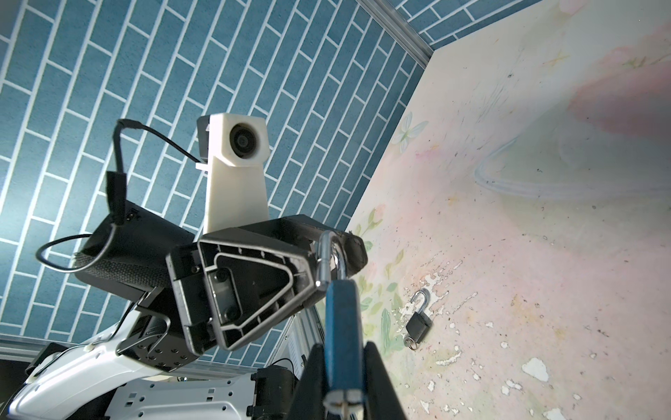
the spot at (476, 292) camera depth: 12.0 inches.
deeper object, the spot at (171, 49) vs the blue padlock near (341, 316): The spot at (171, 49).
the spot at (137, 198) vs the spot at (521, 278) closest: The spot at (521, 278).
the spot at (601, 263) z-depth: 8.7 inches.
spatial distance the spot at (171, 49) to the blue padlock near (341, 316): 24.8 inches.
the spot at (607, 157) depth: 9.6 inches.
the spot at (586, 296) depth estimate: 8.7 inches.
